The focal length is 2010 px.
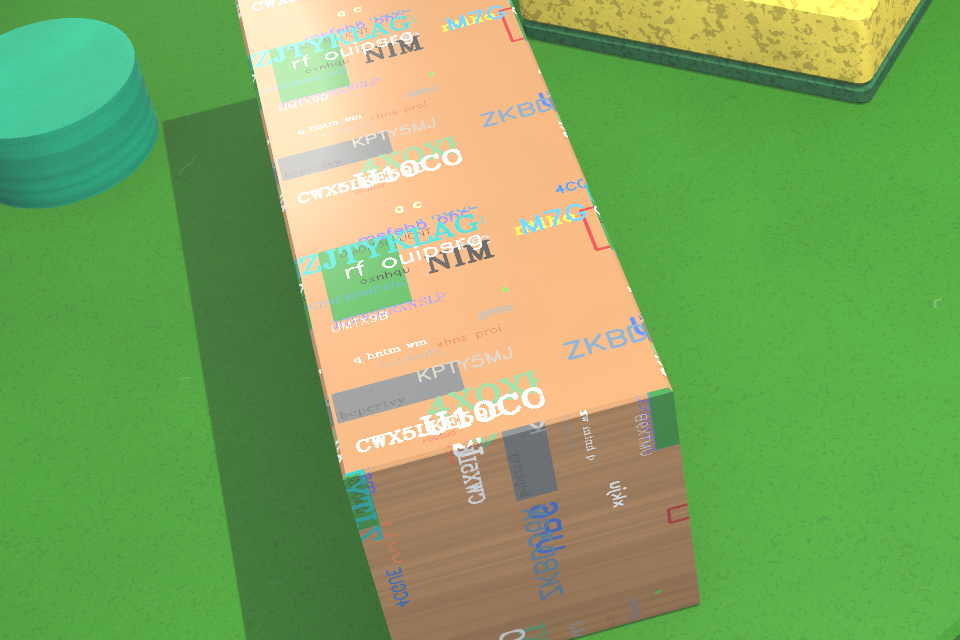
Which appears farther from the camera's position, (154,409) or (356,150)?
(154,409)

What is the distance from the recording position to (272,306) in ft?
1.804

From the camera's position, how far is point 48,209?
59.7 centimetres

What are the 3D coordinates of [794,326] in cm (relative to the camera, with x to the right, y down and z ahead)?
(8.0, 0.2, 51.3)

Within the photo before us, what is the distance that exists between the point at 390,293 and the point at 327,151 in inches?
2.18

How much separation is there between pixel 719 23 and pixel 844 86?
40mm

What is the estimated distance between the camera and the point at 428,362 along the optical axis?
1.386 feet

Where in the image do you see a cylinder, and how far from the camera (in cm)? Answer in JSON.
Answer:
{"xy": [70, 112], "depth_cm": 58.4}

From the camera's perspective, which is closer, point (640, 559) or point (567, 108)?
point (640, 559)

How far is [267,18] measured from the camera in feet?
1.721

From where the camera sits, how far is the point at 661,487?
0.425m

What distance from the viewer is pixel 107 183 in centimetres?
59.8

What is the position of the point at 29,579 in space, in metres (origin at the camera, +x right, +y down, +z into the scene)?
(-0.110, 0.064, 0.492)

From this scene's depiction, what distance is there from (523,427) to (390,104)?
0.116 meters

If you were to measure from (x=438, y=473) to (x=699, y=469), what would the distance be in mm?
98

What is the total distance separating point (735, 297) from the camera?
52.4 cm

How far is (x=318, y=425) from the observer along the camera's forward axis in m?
0.514

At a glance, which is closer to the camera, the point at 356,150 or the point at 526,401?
the point at 526,401
